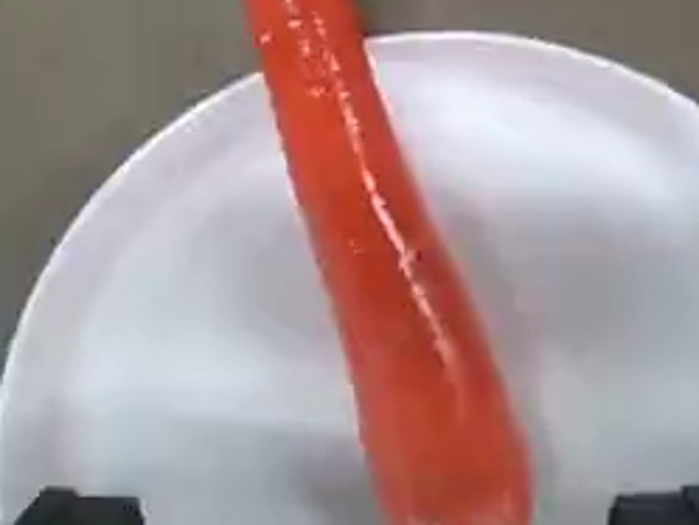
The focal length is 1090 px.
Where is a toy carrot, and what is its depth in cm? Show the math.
Pixel: (439, 433)
Edge pixels: (327, 287), (447, 250)
Size in pixels = sqrt((447 - 327)^2 + (287 - 250)^2) = 126 px
Actual size ≈ 2.4 cm
Distance = focal length * actual size / size in pixels = 1090 * 2.4 / 126 = 20.8 cm
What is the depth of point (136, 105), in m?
0.23
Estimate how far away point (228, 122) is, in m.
0.22
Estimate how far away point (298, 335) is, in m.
0.23
